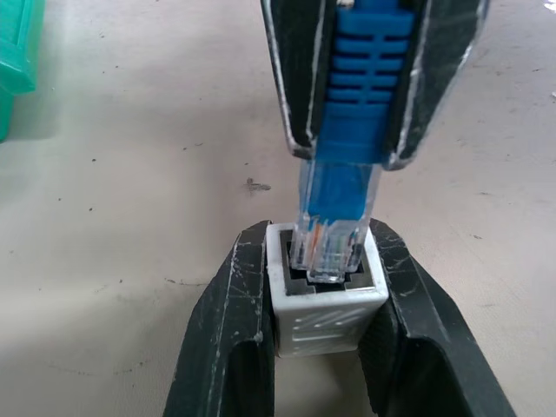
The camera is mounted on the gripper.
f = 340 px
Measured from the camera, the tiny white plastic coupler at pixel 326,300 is 6.4 cm away.
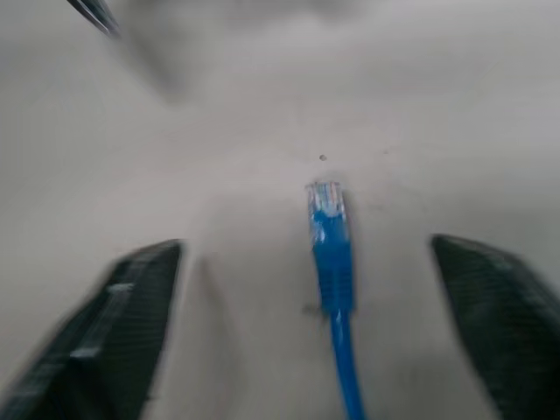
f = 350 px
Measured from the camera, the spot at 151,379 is 7.6 cm away.
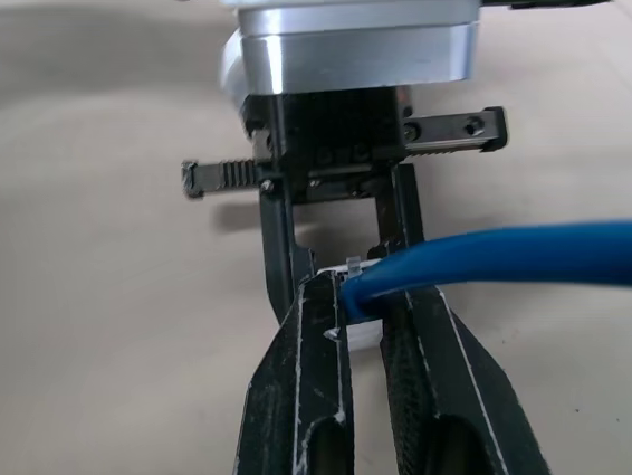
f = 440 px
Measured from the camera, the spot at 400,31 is 8.0 cm away.
